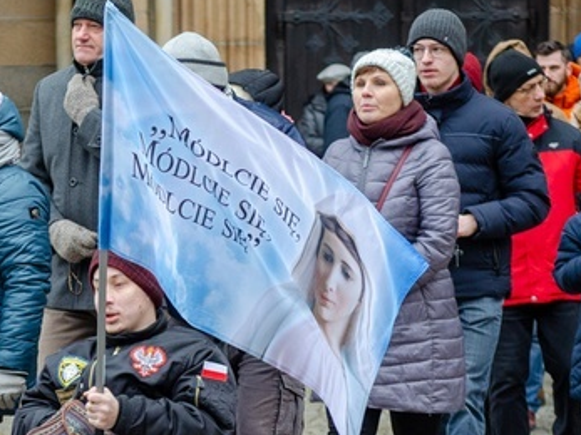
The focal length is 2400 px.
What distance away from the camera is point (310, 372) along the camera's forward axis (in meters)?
6.79

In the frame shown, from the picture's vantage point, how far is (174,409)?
257 inches

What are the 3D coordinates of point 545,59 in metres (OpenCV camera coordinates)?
(1.36, -0.85, 12.97)

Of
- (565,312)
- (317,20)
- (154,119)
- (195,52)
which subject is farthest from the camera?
(317,20)

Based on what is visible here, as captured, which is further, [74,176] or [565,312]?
[565,312]

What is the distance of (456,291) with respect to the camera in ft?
28.9

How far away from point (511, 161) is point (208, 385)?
2.45 meters

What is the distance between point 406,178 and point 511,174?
894 millimetres

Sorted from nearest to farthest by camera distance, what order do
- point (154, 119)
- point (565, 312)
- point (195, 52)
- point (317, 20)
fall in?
1. point (154, 119)
2. point (195, 52)
3. point (565, 312)
4. point (317, 20)

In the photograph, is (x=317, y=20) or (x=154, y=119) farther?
(x=317, y=20)

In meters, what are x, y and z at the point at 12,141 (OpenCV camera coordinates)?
(-0.86, -0.24, 7.43)

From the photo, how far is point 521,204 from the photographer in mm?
8723

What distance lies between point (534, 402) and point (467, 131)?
361 cm

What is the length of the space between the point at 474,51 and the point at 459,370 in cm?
1045

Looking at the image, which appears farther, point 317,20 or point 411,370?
point 317,20

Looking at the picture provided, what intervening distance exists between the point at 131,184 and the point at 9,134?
1.07 metres

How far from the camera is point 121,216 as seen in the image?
6.46m

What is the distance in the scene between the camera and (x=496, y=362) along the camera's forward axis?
10059 mm

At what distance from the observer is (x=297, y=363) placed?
6.77m

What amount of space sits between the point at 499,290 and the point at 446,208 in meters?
0.98

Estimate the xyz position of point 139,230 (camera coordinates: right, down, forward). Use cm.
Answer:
(-41, 3, 648)

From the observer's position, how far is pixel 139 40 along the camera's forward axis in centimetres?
649

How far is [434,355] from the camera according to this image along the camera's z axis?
7915mm
